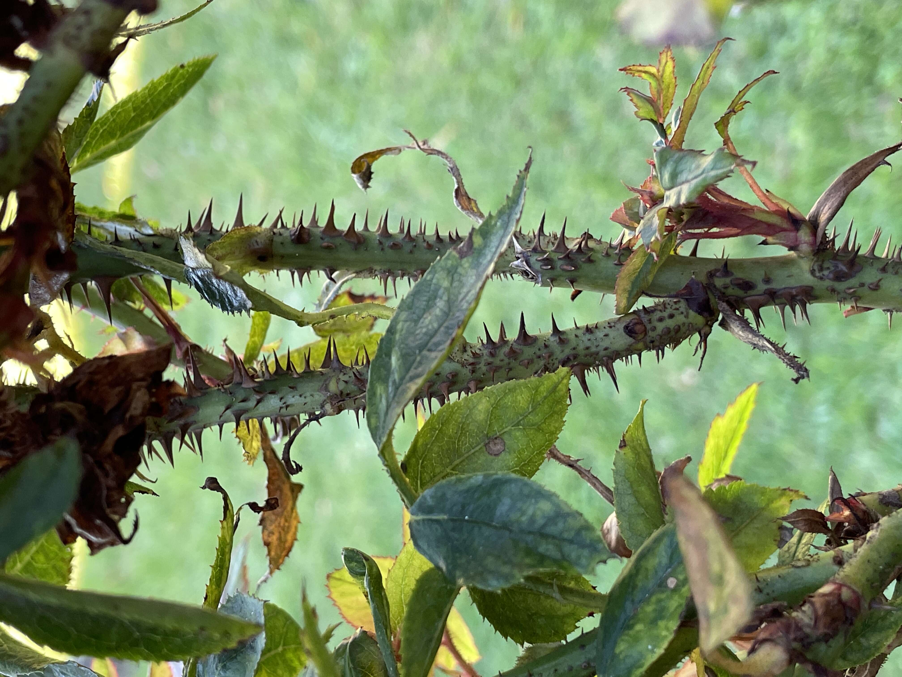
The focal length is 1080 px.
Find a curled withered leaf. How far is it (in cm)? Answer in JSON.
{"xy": [458, 180], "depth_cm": 18.6}
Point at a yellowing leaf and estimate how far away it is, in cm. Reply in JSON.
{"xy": [726, 437], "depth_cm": 19.7}
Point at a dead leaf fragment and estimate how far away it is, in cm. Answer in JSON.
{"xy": [285, 510], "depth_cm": 18.4}
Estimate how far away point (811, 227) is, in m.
0.176
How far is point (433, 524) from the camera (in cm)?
13.3
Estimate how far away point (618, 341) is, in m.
0.172
